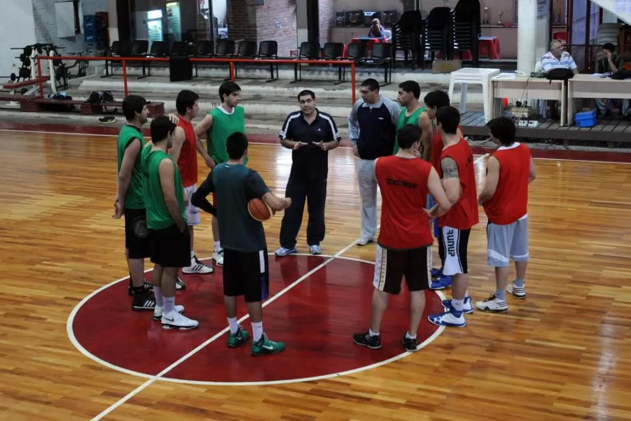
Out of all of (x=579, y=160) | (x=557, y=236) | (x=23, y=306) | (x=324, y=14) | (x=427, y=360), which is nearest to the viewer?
(x=427, y=360)

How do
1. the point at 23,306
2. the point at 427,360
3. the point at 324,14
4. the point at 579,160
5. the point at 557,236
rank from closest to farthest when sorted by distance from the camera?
the point at 427,360 → the point at 23,306 → the point at 557,236 → the point at 579,160 → the point at 324,14

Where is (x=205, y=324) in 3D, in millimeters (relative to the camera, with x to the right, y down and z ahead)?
(-890, 927, 6918)

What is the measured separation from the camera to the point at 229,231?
6008 millimetres

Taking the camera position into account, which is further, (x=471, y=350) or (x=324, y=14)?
(x=324, y=14)

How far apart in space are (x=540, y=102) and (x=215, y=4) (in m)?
9.82

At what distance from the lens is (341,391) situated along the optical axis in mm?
5695

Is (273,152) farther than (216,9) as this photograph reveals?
No

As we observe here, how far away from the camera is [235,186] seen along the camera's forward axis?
232 inches

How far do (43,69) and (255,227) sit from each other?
17.1 m

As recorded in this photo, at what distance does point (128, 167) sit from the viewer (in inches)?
271

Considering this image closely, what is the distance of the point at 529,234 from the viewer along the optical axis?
906 centimetres

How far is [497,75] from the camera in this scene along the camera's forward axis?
14.2 m

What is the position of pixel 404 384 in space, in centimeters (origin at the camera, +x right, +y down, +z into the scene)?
(60, 117, 577)

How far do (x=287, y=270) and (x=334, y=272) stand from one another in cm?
45

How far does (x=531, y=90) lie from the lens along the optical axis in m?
13.7

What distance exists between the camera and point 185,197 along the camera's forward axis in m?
6.88

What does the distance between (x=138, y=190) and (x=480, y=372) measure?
3083 mm

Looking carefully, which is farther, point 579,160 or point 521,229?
point 579,160

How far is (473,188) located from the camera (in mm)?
6613

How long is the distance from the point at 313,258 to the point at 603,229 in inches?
125

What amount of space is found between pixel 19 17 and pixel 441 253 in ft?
58.2

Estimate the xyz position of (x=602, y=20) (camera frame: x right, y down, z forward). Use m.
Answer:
(6.07, -4.02, 18.05)
